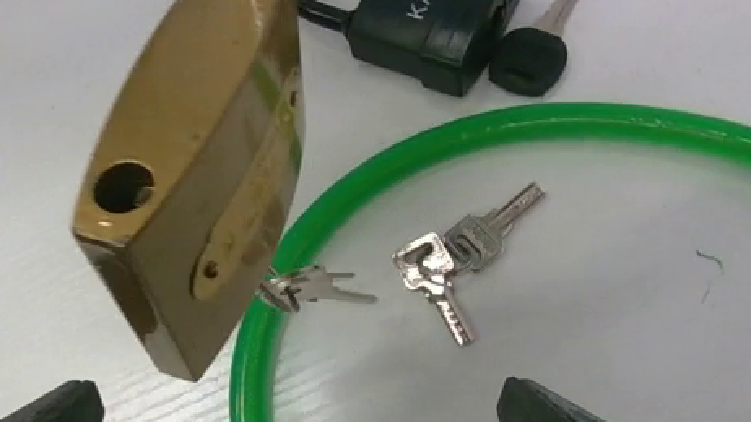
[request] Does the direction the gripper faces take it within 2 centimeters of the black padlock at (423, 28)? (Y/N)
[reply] N.
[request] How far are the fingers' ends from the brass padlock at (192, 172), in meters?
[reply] It measures 0.06 meters.
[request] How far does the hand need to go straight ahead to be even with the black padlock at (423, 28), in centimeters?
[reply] 15 centimeters forward.
